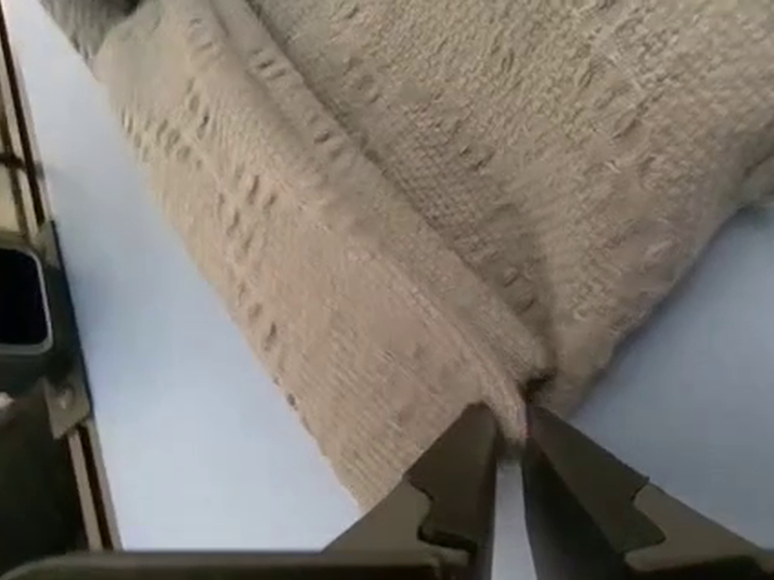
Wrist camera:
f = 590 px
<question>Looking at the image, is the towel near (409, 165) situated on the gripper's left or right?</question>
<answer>Left.</answer>
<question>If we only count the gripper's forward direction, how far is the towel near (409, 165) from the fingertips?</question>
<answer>Approx. 4.7 cm.</answer>
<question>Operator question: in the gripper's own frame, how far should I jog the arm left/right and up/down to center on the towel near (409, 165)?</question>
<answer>1.9 cm left, 4.4 cm up.</answer>
